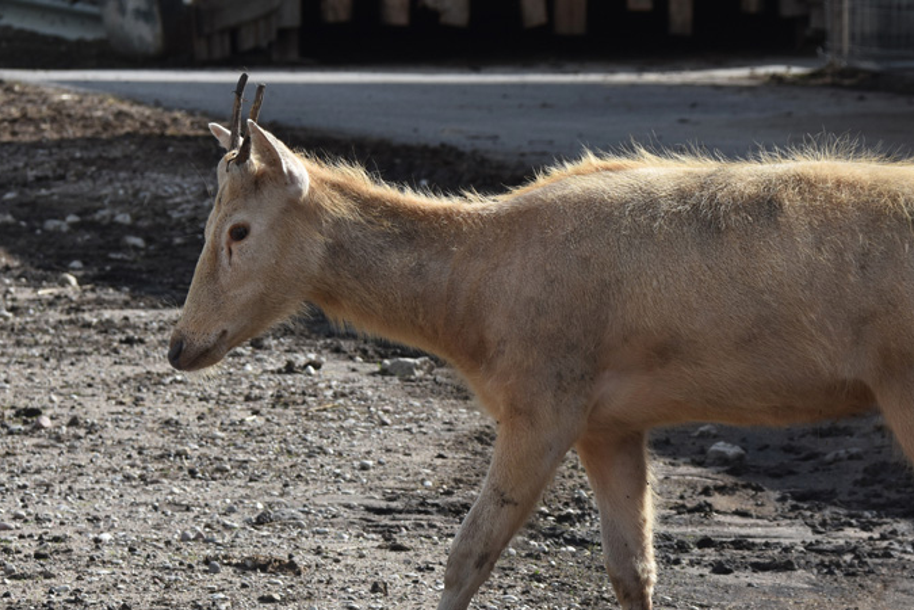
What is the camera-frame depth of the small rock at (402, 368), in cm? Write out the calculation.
Edges: (379, 368), (430, 368)
Real size across the view ≈ 30.4 cm
Size in pixels = 430 - 379 = 51 px
Focal length ≈ 3180 px
Distance = focal length × real size / size in pixels = 3180 × 30.4 / 51 = 1895.5 cm
